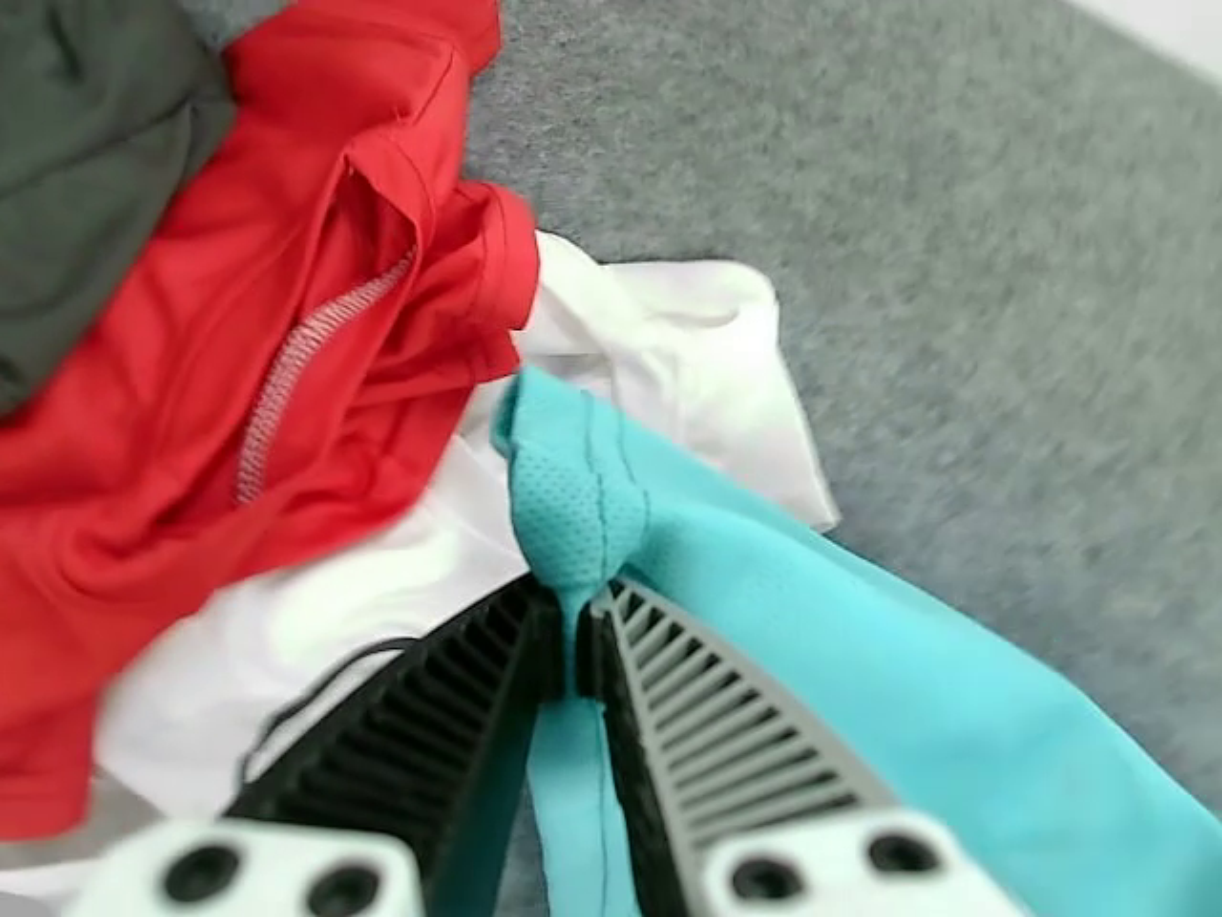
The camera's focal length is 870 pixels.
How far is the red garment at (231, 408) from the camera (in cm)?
20.9
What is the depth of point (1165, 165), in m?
0.321
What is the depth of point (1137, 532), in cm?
28.1
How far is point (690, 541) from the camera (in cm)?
14.8
